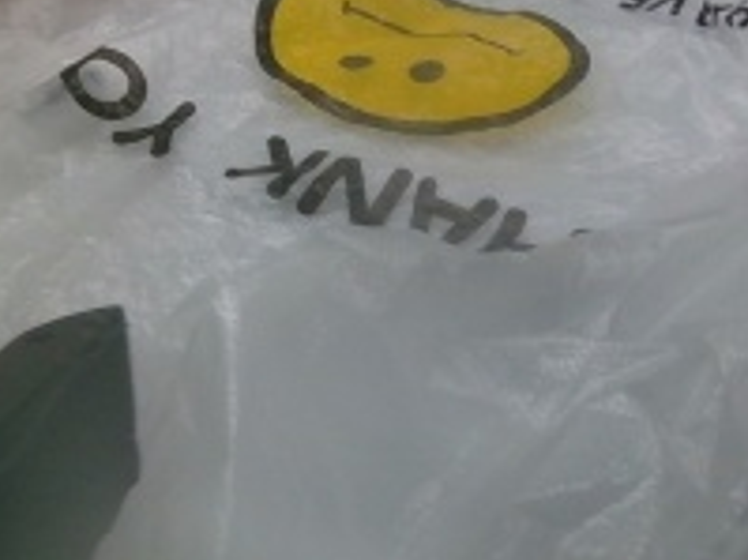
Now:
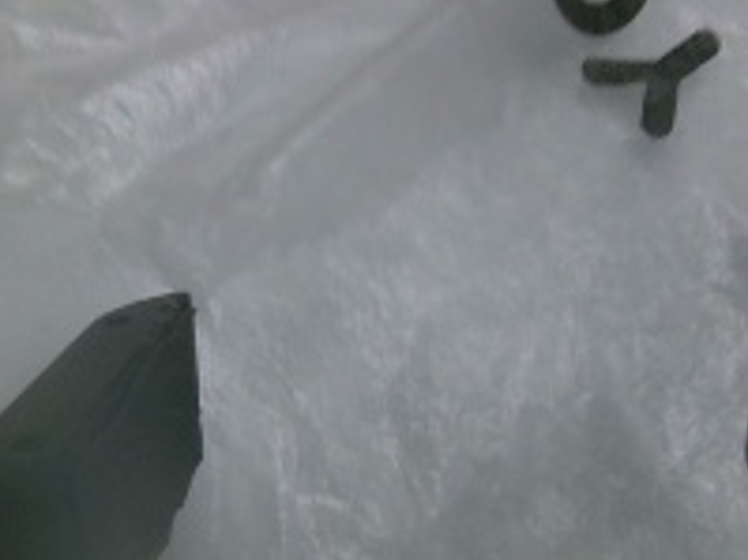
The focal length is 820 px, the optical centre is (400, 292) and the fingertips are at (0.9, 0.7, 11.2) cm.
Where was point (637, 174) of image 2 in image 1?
[150, 175]
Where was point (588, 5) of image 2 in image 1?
[105, 103]
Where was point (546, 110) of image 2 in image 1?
[93, 162]
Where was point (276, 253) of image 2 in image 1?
out of view
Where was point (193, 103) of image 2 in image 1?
out of view
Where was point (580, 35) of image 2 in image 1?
[106, 121]
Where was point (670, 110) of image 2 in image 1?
[167, 142]
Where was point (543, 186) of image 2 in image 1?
[94, 197]
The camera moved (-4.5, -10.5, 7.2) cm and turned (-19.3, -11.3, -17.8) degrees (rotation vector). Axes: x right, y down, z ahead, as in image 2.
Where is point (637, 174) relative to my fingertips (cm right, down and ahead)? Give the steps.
In image 1: (150, 175)
Lens distortion: small
Without the rotation = (150, 175) rotated by (19.3, 11.3, 17.8) degrees = (394, -175)
Shift in y = -175 - 174 = -349 px
Pixels from centre = -175 - 292 = -467 px
Depth = (focal length * move down - pixels from centre * move ahead) / shift = (820 * (-10.5) - (-467) * 7.2) / (-349) = (-8610 - (-3362.4)) / (-349) = -5247.6 / (-349) = 15.0 cm
Right of the camera = (x - centre x) * depth / focal length = (637 - 400) * 15.0 / 820 = 4.3 cm
Down from the camera = (y - centre y) * depth / focal length = (174 - 292) * 15.0 / 820 = -2.2 cm
From the fingertips = (right, down, depth) - fingertips = (4.3, -2.2, 15.0) - (0.9, 0.7, 11.2) = (3.4, -2.9, 3.8) cm
Between the fingers? no
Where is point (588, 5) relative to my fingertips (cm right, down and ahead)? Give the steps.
In image 1: (105, 103)
Lens distortion: small
Without the rotation = (105, 103) rotated by (19.3, 11.3, 17.8) degrees = (368, -276)
Shift in y = -276 - 5 = -281 px
Pixels from centre = -276 - 292 = -568 px
Depth = (focal length * move down - pixels from centre * move ahead) / shift = (820 * (-10.5) - (-568) * 7.2) / (-281) = (-8610 - (-4089.6)) / (-281) = -4520.4 / (-281) = 16.1 cm
Right of the camera = (x - centre x) * depth / focal length = (588 - 400) * 16.1 / 820 = 3.7 cm
Down from the camera = (y - centre y) * depth / focal length = (5 - 292) * 16.1 / 820 = -5.6 cm
From the fingertips = (right, down, depth) - fingertips = (3.7, -5.6, 16.1) - (0.9, 0.7, 11.2) = (2.8, -6.3, 4.9) cm
Between the fingers? no
